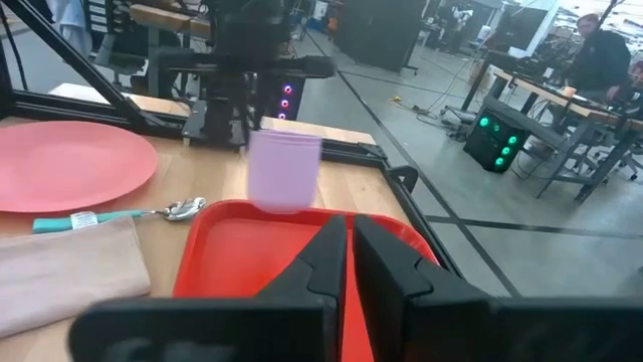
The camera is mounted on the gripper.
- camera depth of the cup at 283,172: 1.2 ft
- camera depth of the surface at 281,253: 1.5 ft
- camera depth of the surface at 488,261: 6.8 ft
